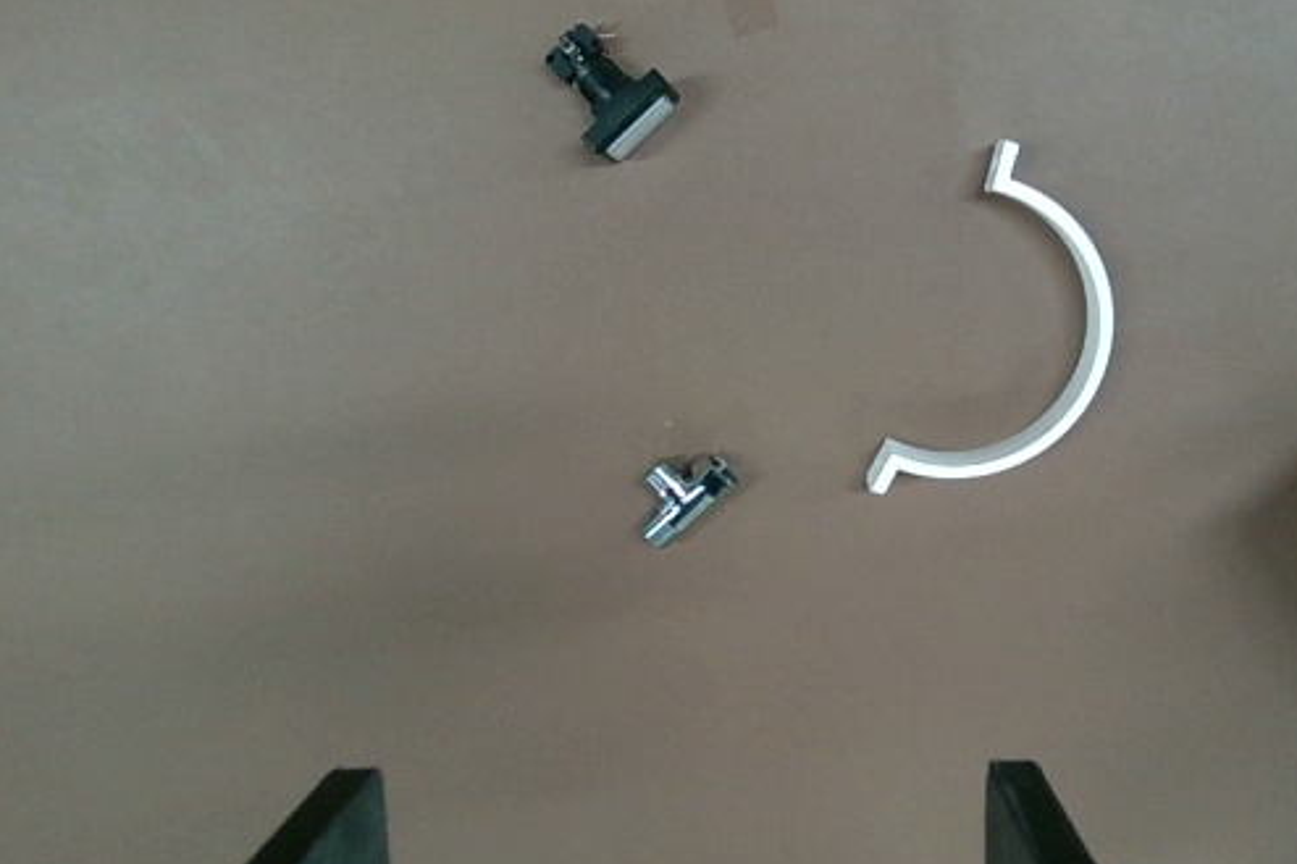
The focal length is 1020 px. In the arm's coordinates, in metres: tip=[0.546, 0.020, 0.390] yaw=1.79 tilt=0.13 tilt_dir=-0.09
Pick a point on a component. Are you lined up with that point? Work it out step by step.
Component: at (628, 108)
Where the gripper would land: (765, 363)
Error right in the picture ≈ -0.065 m
Error up in the picture ≈ 0.132 m
Picture right, in the arm's axes = (cos(yaw), sin(yaw)) = (cos(1.79), sin(1.79)) = (-0.217, 0.976)
Picture up, in the arm's axes = (-sin(yaw), cos(yaw)) = (-0.976, -0.217)
Move = error right * picture right + error up * picture up = -0.065 * (-0.217, 0.976) + 0.132 * (-0.976, -0.217) = (-0.115, -0.092) m
Target = tip + move = (0.546, 0.020) + (-0.115, -0.092) = (0.431, -0.072) m
Distance to move = sqrt((-0.115)^2 + (-0.092)^2) = 0.147 m
Lined up (within 0.02 m)? 0.147 >= 0.02, so no
